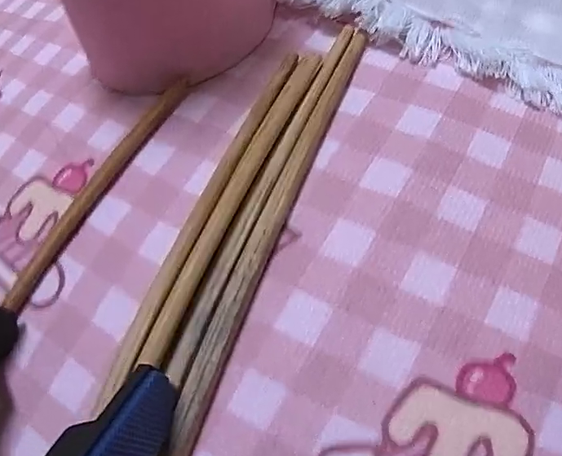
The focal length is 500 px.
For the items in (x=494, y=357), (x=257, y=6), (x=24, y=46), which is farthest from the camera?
(x=24, y=46)

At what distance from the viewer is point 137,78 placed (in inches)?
6.89

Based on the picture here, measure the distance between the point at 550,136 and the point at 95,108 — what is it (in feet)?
0.539

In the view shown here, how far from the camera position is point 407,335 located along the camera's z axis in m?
0.121

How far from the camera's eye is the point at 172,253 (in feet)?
0.458

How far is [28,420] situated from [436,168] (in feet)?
0.467

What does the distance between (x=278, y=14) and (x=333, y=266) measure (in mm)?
116

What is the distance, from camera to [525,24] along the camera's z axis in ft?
0.561

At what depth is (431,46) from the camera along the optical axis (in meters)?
0.169

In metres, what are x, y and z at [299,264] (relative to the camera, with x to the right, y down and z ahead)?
(0.005, 0.010, 0.136)

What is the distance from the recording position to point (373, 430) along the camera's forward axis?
111mm

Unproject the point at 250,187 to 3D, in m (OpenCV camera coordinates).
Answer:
(-0.009, -0.012, 0.149)

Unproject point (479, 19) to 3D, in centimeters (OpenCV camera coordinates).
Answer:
(7.4, -8.3, 17.4)

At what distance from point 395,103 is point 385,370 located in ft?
0.290

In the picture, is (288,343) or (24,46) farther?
(24,46)

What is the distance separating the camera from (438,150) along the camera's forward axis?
0.148 metres

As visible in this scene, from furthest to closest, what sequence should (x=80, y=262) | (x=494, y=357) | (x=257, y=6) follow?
(x=257, y=6) > (x=80, y=262) > (x=494, y=357)

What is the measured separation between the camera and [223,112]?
0.169 m

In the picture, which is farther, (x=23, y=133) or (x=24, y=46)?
(x=24, y=46)

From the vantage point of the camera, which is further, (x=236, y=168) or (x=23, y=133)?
(x=23, y=133)

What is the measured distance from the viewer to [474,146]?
0.483 ft

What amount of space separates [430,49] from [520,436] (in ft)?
0.437

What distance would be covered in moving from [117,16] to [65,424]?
0.125m
